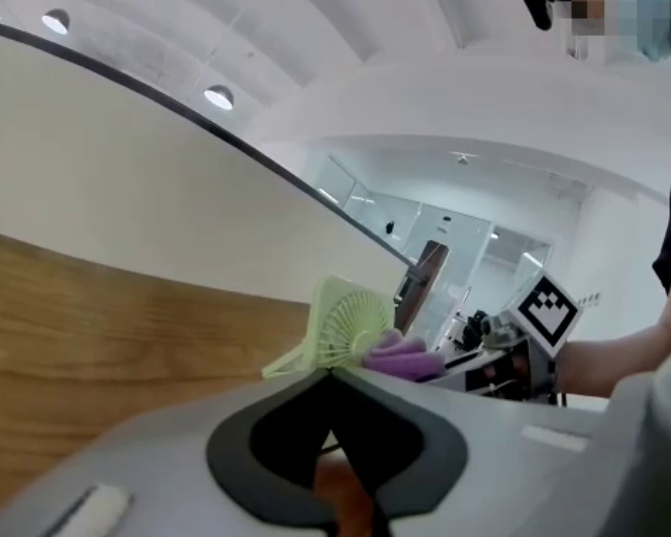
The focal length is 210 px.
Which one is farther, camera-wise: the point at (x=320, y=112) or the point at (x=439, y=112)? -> the point at (x=320, y=112)
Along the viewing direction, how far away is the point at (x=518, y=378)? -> about 161 mm
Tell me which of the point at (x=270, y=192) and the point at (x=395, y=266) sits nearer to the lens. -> the point at (x=270, y=192)
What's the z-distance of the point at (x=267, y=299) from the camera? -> about 472 mm
